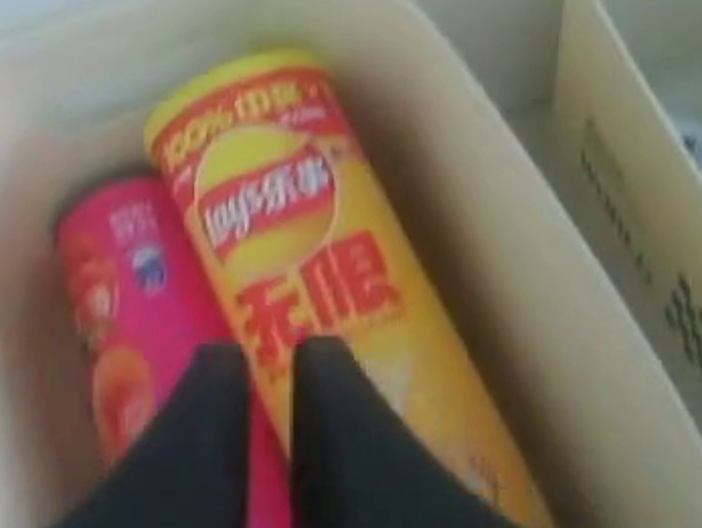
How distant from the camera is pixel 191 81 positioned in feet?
1.153

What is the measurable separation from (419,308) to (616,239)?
0.337 ft

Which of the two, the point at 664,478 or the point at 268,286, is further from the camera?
the point at 268,286

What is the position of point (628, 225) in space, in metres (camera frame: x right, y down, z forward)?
(0.100, -0.014, 0.372)

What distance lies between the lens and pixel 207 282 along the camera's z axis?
367mm

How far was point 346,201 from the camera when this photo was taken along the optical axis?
33.7cm

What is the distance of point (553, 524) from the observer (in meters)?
0.317

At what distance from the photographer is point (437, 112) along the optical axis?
33.2cm

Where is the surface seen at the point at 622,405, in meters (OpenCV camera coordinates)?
(0.072, 0.037, 0.279)

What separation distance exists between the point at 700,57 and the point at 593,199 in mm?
112

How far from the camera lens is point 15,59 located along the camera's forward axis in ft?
1.064

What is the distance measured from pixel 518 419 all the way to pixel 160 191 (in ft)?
0.526

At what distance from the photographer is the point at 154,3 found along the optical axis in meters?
0.333

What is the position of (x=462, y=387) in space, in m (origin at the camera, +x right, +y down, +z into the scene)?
(0.035, 0.039, 0.323)

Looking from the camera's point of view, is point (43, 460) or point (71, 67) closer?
point (71, 67)

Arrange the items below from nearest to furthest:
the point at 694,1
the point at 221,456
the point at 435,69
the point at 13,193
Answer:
the point at 221,456, the point at 435,69, the point at 13,193, the point at 694,1

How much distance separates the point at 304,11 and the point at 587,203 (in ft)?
0.482

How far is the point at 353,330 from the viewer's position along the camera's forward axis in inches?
12.57

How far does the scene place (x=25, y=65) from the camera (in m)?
0.324

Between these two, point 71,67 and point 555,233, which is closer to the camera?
point 555,233

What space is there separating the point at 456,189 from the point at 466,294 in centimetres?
4.1

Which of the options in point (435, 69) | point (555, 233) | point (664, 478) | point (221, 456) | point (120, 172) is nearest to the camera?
point (221, 456)

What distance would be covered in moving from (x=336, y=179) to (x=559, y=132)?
0.125 m
